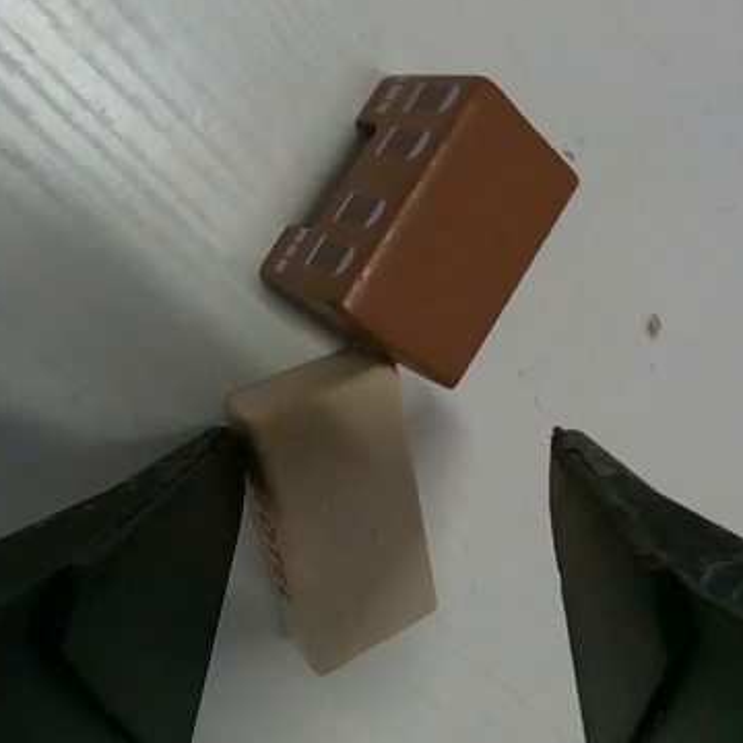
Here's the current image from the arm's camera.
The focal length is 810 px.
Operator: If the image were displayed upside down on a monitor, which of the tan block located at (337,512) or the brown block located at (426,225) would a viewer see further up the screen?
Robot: The tan block
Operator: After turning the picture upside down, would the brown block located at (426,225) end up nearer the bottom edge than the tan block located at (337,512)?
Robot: Yes
